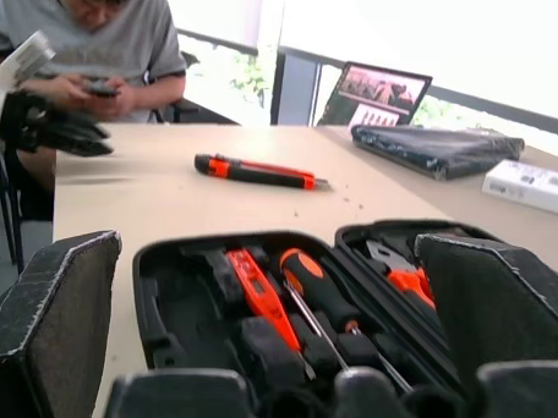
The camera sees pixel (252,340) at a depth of 25.7 cm.
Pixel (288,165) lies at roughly 63.1 cm from the camera.
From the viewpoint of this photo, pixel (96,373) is 7.7 cm away.
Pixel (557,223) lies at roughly 54.6 cm from the camera.
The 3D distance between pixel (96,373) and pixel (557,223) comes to 57.5 cm.
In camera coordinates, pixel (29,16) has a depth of 89.9 cm.
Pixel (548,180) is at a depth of 60.7 cm.
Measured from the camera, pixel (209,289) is 31.8 cm away.
